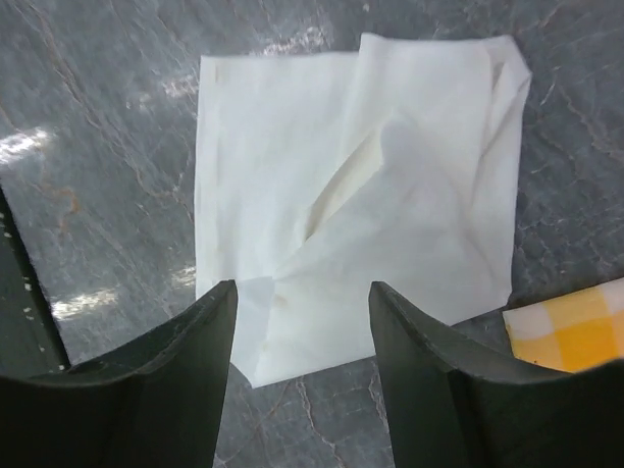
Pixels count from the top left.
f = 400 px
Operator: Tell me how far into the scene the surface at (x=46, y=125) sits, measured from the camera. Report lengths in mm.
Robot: In this image, the depth of the surface at (x=46, y=125) is roughly 212 mm.
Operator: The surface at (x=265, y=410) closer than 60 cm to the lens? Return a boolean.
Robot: true
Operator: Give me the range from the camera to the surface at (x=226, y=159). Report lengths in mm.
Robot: The estimated depth of the surface at (x=226, y=159) from the camera is 205 mm.
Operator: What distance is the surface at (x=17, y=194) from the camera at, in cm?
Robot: Looking through the camera, the surface at (x=17, y=194) is about 22.2 cm away.
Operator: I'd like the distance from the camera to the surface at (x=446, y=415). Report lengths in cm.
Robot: The surface at (x=446, y=415) is at a depth of 7.0 cm.
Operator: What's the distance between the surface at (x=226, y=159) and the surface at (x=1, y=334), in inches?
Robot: The surface at (x=226, y=159) and the surface at (x=1, y=334) sit about 7.1 in from each other.
